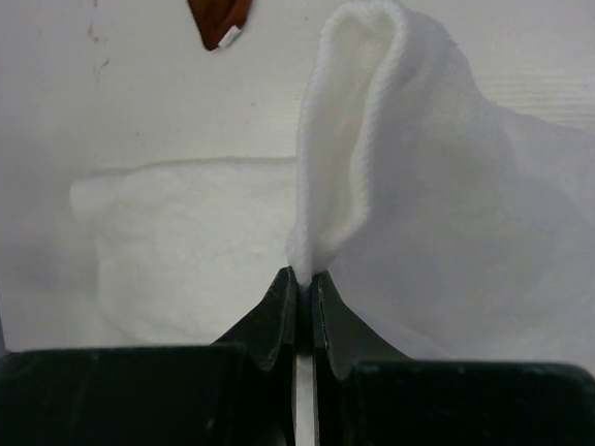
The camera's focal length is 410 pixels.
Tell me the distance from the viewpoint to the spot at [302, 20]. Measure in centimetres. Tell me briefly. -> From where the picture was taken, the spot at [302, 20] is about 35.1 centimetres away.
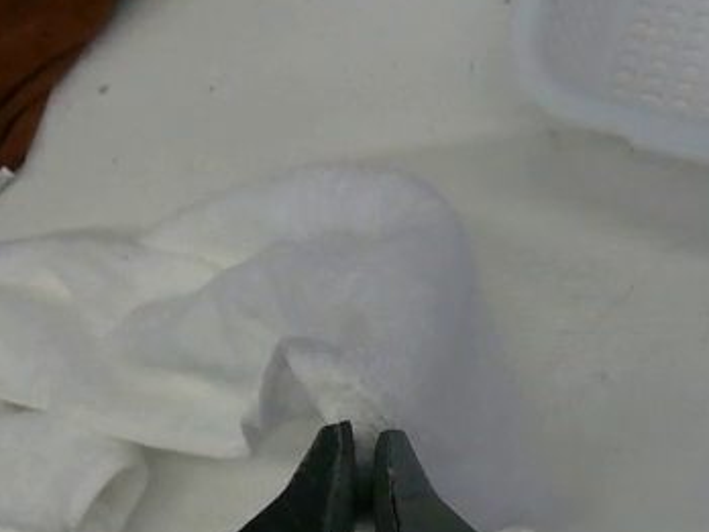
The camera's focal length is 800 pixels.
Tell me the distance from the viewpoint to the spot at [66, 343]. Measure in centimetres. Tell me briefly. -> From where the picture was taken, the spot at [66, 343] is about 43.5 centimetres away.
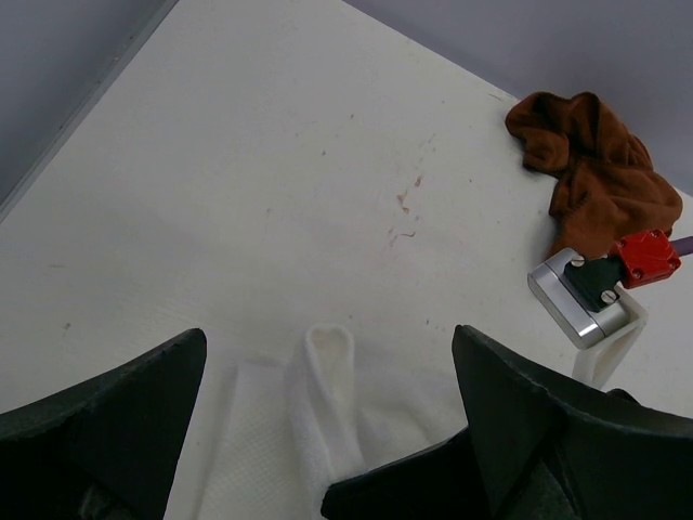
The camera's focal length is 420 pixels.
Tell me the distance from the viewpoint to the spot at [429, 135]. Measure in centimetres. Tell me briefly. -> From where the picture was taken, the spot at [429, 135] is about 49.0 centimetres away.
